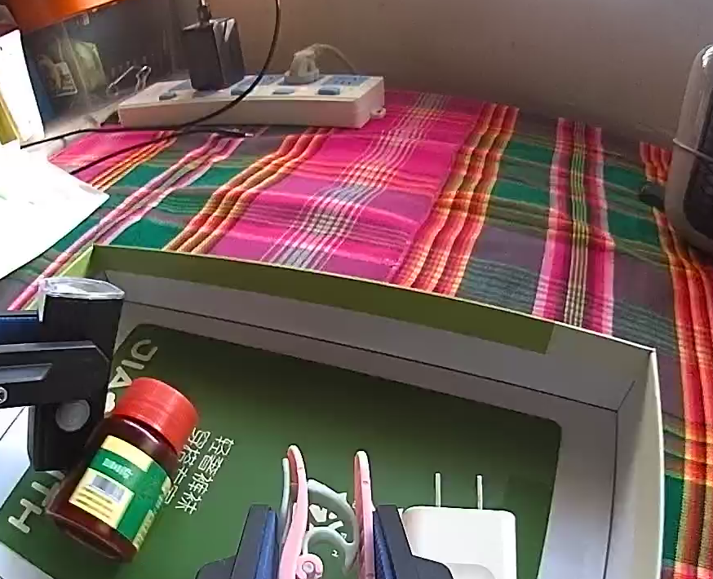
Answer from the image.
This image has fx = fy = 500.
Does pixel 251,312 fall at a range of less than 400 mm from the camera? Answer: Yes
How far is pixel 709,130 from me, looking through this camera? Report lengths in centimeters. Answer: Roughly 22.5 cm from the viewpoint.
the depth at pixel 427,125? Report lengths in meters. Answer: Depth: 0.402 m.
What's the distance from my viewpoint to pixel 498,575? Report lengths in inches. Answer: About 4.4 in.
